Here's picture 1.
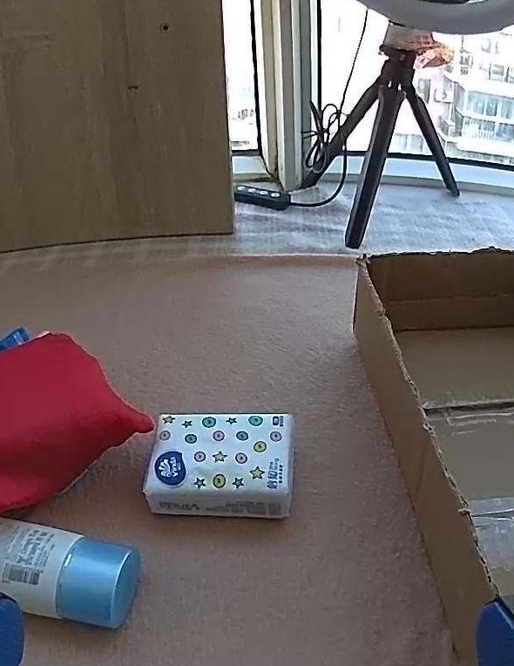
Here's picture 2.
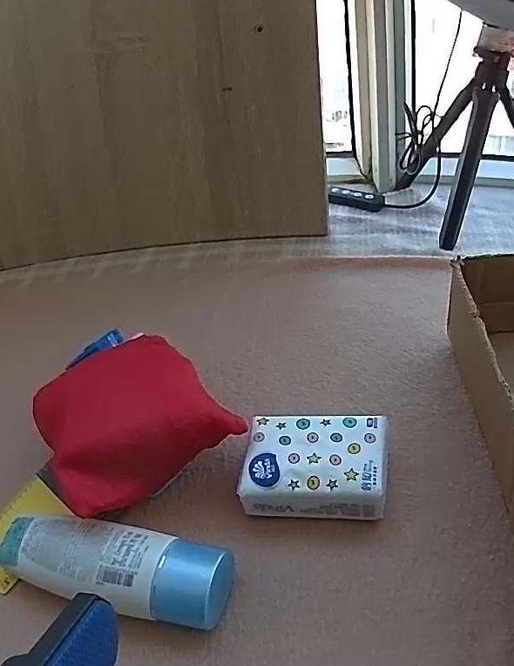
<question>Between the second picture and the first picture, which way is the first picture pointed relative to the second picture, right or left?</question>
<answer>right</answer>
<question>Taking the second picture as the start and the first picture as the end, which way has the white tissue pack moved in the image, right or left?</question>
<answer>left</answer>
